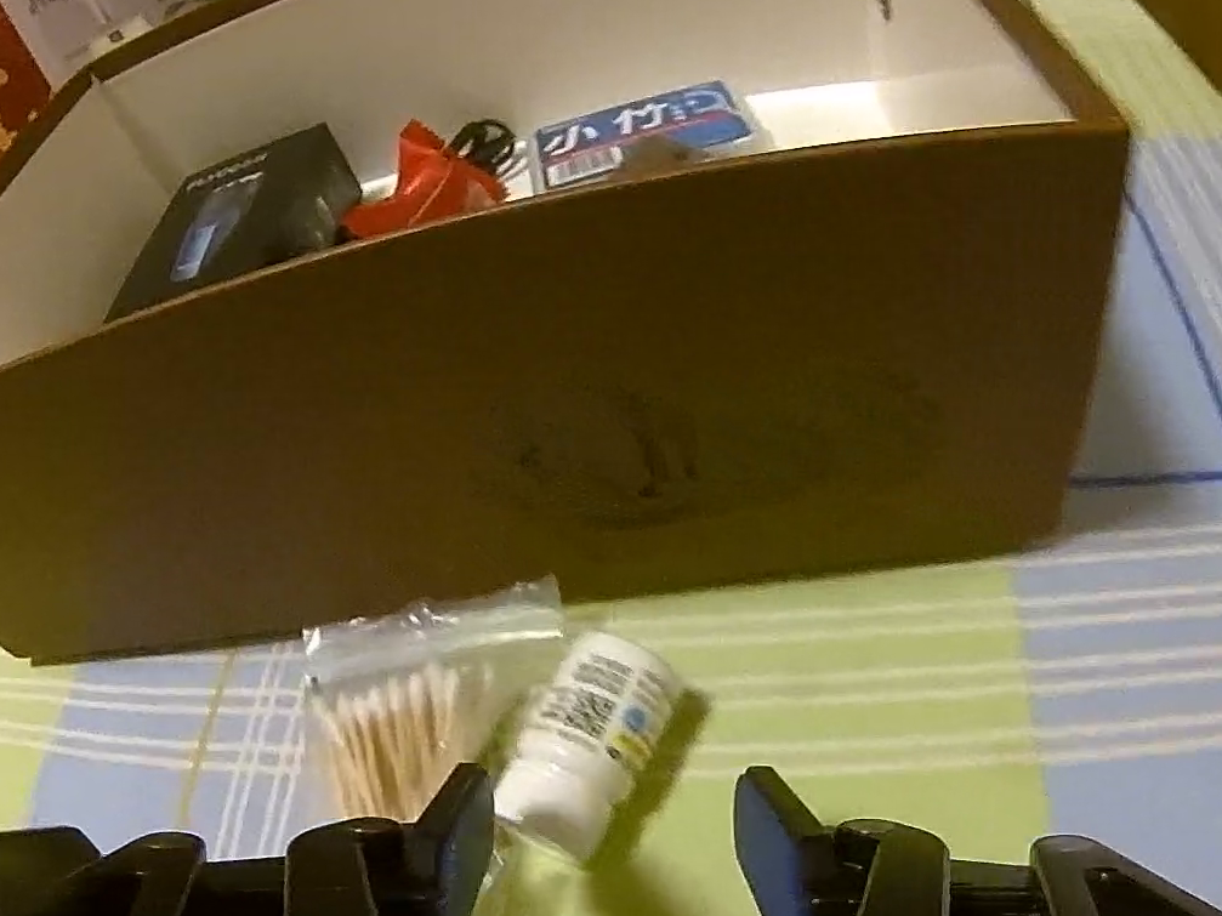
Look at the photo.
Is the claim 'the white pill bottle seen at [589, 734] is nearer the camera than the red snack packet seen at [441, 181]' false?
No.
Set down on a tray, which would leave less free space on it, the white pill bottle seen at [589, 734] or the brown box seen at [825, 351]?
The brown box.
